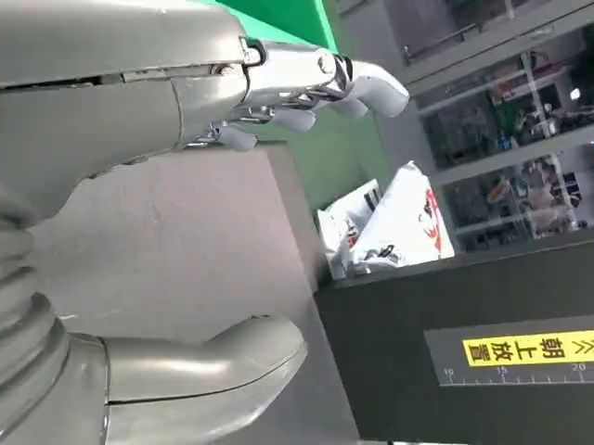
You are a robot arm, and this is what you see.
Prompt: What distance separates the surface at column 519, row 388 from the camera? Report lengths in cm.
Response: Approximately 28.4 centimeters.

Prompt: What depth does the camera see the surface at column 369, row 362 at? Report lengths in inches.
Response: Approximately 13.6 inches.

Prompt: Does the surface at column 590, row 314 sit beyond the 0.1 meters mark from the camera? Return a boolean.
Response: True

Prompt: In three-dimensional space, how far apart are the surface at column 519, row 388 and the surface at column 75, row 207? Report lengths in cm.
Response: Approximately 31.2 centimeters.

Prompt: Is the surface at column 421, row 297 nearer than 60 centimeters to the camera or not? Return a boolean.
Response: True

